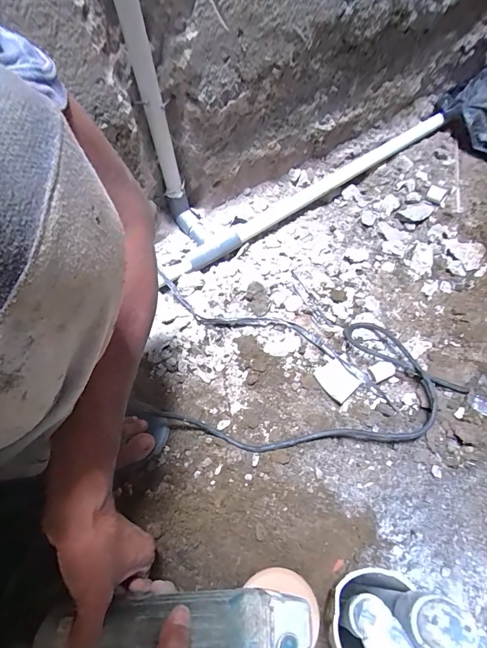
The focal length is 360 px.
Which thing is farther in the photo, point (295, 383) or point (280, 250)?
point (280, 250)

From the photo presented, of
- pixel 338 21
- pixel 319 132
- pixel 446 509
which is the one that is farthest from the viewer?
pixel 319 132

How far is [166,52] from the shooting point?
1.678 ft

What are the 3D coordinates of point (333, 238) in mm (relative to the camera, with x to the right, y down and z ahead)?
(168, -153, 692)

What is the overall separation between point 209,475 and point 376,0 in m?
0.75

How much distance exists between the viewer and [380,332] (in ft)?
1.90

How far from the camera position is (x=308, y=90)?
2.170ft

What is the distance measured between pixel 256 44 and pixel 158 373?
0.48m

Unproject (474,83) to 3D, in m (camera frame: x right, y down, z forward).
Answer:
(0.498, -0.509, 0.837)

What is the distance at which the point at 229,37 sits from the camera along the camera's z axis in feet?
1.71

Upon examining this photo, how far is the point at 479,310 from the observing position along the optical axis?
610mm

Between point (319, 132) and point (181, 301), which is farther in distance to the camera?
point (319, 132)

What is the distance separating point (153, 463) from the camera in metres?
0.47

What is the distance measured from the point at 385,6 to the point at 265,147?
0.905 ft

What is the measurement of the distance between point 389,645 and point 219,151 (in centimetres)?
69.0

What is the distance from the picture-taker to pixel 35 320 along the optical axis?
0.507ft

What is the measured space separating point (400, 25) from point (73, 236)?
0.82 metres

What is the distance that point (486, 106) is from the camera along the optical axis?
0.83 meters

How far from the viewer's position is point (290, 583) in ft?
1.28

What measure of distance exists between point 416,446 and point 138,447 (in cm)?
37.8

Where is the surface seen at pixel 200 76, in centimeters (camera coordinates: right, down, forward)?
(-5.6, -32.3, 53.3)

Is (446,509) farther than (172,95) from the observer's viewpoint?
No

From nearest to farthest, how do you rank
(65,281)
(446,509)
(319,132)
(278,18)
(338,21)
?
(65,281) < (446,509) < (278,18) < (338,21) < (319,132)
